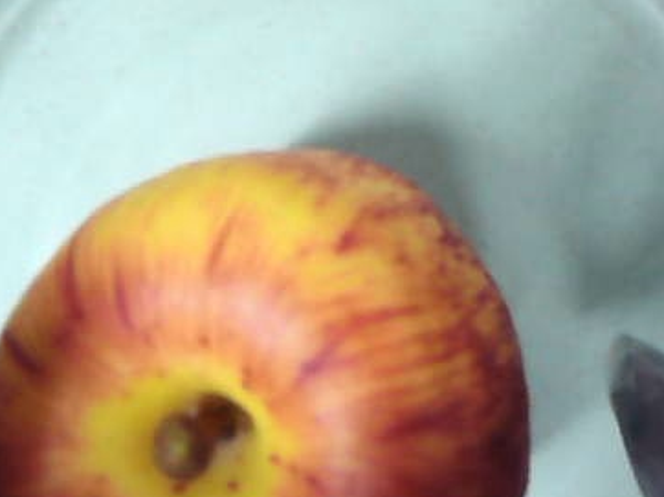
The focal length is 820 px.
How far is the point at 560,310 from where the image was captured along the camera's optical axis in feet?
0.474

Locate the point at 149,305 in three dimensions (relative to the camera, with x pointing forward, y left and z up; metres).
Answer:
(0.088, 0.019, -0.006)

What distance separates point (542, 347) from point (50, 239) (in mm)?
90

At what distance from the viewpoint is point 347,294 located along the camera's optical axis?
86mm

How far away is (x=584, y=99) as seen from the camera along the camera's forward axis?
0.141 m

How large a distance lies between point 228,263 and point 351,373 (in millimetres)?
17

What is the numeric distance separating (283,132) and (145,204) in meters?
0.058

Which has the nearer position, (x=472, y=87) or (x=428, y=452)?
(x=428, y=452)

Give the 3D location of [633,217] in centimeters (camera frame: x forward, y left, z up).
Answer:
(14.1, -5.1, 0.5)

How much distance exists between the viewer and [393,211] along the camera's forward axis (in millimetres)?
93

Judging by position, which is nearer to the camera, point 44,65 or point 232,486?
point 232,486

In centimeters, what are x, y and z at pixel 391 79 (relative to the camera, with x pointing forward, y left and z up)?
(14.5, -1.1, 3.0)

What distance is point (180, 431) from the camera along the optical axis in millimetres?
91

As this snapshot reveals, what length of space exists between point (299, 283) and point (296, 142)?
66 millimetres

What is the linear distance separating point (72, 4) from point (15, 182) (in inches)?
1.34

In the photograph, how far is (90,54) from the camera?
149 millimetres

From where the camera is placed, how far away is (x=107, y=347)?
0.293ft

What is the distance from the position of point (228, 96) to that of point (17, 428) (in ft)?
0.246

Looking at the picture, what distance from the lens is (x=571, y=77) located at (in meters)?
0.141

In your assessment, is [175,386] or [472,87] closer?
[175,386]

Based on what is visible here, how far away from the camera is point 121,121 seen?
5.95 inches
